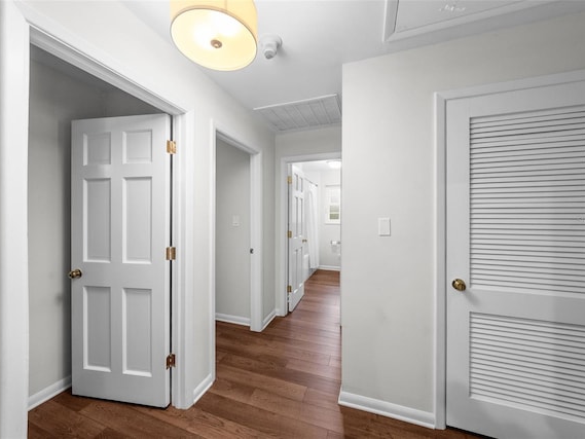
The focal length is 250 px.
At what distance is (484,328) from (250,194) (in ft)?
7.54

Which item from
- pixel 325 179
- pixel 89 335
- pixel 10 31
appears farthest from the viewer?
pixel 325 179

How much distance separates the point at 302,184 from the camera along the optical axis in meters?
3.95

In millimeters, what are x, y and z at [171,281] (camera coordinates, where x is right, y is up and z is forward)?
(-834, -422, 1662)

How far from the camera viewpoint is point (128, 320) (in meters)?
1.67

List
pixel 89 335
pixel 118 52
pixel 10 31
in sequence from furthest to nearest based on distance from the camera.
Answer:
pixel 89 335 > pixel 118 52 > pixel 10 31

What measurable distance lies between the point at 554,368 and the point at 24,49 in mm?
2835

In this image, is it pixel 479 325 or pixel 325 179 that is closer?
pixel 479 325

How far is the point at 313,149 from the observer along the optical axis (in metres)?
3.01

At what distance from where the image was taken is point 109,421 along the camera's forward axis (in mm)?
1522

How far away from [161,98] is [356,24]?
1198mm

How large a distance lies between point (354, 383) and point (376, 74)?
2.12 metres

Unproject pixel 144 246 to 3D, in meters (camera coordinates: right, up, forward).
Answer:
(-1.01, -0.18, 1.65)

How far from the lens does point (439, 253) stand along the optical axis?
61.2 inches

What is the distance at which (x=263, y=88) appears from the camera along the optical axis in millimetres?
2100

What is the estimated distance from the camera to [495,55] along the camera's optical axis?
147 centimetres

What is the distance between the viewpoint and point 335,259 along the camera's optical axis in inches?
245

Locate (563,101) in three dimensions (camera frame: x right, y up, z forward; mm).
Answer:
(1449, 633, 1371)

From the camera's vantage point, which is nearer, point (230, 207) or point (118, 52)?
point (118, 52)

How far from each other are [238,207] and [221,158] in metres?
0.66

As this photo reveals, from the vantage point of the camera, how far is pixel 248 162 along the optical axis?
2921 mm

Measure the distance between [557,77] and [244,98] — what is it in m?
2.09

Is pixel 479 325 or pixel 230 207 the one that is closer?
pixel 479 325
